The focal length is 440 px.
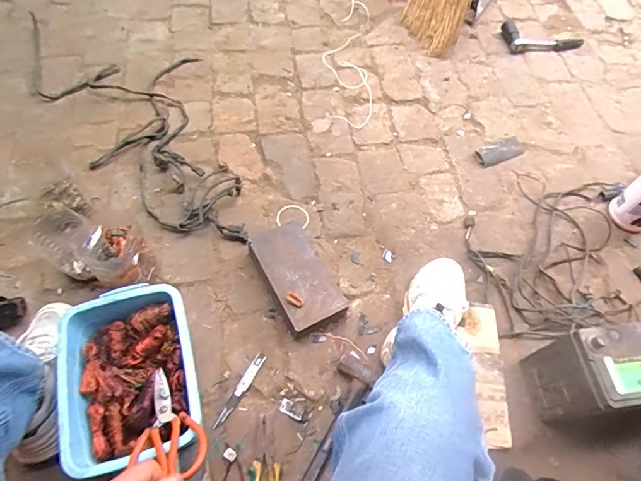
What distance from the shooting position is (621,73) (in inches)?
48.55

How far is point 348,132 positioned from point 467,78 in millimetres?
391

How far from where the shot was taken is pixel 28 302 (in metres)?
0.88

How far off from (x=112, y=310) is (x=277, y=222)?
399mm

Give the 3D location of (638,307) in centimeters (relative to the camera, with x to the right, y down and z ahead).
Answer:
(67.4, 14.2, 92.6)

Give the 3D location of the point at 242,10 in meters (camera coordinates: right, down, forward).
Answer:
(-0.233, -0.688, 1.307)

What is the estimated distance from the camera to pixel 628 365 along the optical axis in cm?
67.8

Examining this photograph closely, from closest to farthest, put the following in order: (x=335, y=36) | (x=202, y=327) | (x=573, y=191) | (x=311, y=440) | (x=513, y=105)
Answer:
1. (x=311, y=440)
2. (x=202, y=327)
3. (x=573, y=191)
4. (x=513, y=105)
5. (x=335, y=36)

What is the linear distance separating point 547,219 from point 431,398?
2.443 ft

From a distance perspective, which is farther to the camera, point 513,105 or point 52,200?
point 513,105

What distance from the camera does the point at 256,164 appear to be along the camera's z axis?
1088 mm

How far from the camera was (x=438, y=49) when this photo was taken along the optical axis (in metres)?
1.26

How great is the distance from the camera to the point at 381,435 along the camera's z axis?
0.42 metres

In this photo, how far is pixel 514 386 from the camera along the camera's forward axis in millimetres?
854

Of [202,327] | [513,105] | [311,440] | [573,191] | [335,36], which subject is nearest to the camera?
[311,440]

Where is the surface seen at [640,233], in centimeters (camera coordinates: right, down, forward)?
(73.9, -1.7, 100.8)

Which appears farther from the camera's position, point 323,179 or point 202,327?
point 323,179

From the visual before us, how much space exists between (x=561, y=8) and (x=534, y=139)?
543 millimetres

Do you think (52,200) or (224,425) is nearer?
(224,425)

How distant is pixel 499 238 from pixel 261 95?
0.72 meters

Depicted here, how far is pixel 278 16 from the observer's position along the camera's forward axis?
1315 mm

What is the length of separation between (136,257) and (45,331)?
20.8 cm

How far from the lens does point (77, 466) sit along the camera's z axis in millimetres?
631
